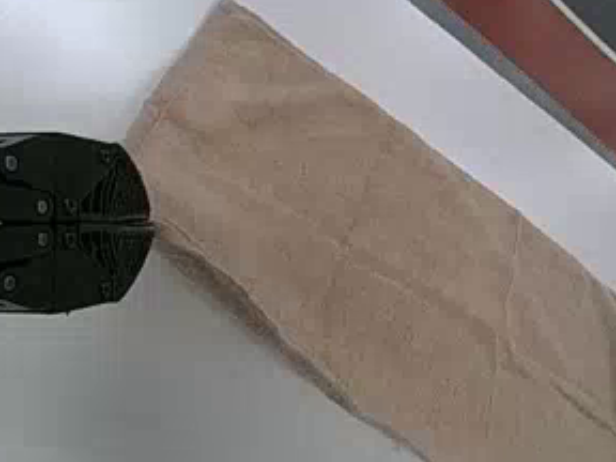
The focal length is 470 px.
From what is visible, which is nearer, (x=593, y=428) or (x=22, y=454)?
(x=22, y=454)

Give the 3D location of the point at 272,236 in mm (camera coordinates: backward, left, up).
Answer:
(-360, 27, -4)

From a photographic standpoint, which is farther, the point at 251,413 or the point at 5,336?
the point at 251,413

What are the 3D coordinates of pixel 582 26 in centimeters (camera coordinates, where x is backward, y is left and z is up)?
(-296.4, -178.5, 132.8)

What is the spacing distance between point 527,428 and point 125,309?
0.38 metres

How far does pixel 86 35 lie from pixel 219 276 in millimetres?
203

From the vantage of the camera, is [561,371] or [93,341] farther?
[561,371]

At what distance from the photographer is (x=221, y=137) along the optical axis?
0.36 meters

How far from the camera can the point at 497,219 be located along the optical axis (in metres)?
0.51

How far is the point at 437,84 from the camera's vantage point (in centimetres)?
53.3

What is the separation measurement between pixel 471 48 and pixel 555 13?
3.431 feet

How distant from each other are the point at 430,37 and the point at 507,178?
194mm

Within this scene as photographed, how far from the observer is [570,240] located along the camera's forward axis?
0.57 metres

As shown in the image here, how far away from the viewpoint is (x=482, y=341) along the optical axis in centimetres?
44.2

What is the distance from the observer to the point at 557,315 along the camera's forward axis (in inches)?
20.21

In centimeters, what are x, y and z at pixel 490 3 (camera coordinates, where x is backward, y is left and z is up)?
(-242.0, -96.9, 120.9)

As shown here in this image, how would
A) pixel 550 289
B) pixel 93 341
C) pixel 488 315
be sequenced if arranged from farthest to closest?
1. pixel 550 289
2. pixel 488 315
3. pixel 93 341

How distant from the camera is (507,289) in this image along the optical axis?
1.584 feet

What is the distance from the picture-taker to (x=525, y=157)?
0.58 m

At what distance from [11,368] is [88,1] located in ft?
0.87

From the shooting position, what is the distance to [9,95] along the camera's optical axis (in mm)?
295

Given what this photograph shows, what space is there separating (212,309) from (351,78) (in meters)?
0.28

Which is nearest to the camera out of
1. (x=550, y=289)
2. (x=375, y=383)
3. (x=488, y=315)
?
(x=375, y=383)
